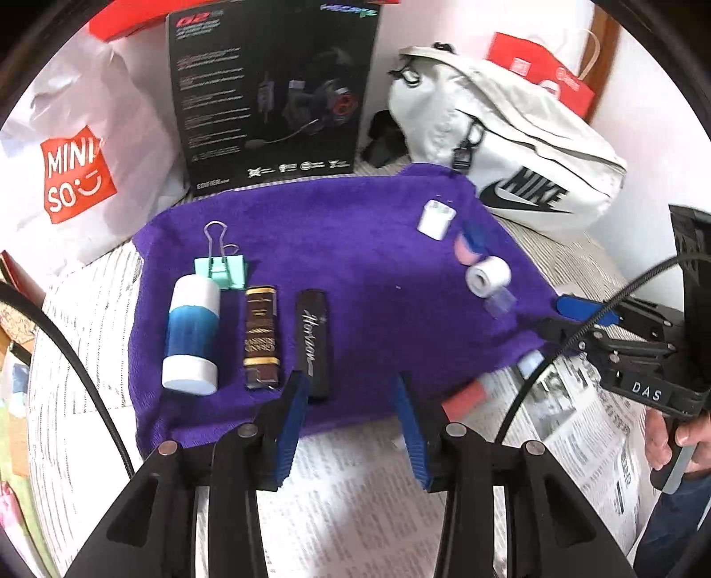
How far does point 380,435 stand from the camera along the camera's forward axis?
159 mm

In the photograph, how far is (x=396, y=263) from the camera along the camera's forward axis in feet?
0.770

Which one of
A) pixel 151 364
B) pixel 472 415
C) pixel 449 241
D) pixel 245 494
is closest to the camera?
pixel 245 494

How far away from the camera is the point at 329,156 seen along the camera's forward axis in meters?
0.295

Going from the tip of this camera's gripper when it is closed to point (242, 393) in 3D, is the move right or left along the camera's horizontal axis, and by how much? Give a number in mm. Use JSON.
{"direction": "left", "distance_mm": 69}

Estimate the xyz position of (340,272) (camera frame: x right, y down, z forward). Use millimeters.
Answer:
(-9, -30, 221)

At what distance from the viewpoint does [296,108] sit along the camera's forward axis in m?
0.227

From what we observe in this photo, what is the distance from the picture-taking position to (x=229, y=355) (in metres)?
0.171

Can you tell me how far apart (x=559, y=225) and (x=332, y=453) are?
39.0 centimetres

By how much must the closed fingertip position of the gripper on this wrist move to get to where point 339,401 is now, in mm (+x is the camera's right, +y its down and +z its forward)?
(-7, 23, 32)

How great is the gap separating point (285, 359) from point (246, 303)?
4.9cm

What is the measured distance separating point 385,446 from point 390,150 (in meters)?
0.368

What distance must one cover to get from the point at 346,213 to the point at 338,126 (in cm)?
11.5

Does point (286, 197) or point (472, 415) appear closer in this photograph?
point (472, 415)

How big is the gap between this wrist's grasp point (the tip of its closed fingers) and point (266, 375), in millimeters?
59

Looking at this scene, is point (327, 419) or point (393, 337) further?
point (393, 337)

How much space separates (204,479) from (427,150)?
1.152 ft

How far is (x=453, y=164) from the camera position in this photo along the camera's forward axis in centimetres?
25.8

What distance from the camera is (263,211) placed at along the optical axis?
0.767 feet

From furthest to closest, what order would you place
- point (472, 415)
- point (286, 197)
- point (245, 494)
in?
point (286, 197) > point (472, 415) > point (245, 494)

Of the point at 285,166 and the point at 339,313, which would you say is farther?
the point at 285,166

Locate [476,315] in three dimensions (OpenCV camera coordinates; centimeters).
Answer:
(10.6, 0.5, 21.4)

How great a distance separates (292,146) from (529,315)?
306 millimetres

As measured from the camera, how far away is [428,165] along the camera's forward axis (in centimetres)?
27.9

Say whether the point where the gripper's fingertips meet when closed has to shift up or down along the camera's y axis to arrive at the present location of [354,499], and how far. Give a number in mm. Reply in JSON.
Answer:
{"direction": "down", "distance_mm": 79}

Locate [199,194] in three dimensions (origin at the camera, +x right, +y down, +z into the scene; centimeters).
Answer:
(-18.1, -13.7, 26.9)

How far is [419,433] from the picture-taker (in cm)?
7.8
